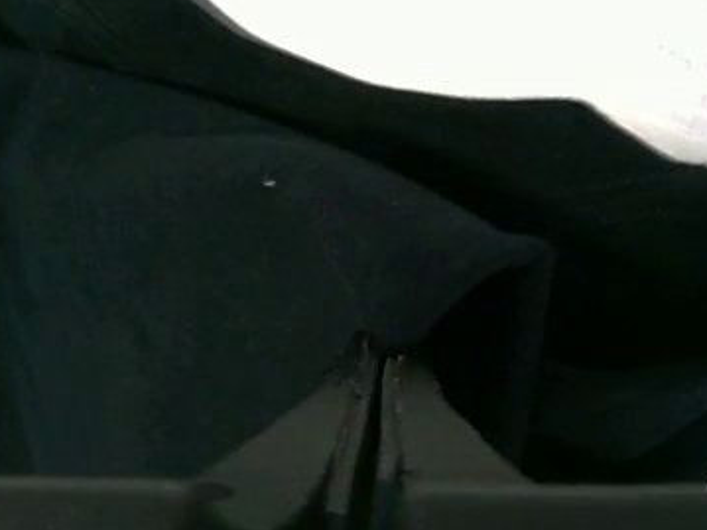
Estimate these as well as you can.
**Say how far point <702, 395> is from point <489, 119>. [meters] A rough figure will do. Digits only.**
0.07

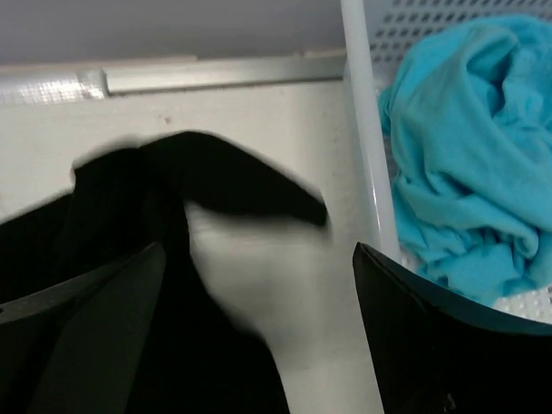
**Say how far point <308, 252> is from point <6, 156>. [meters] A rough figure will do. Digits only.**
0.24

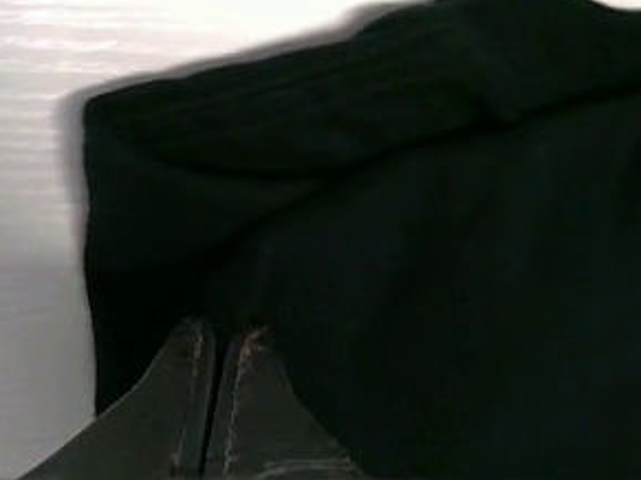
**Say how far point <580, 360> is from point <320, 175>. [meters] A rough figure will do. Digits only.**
0.10

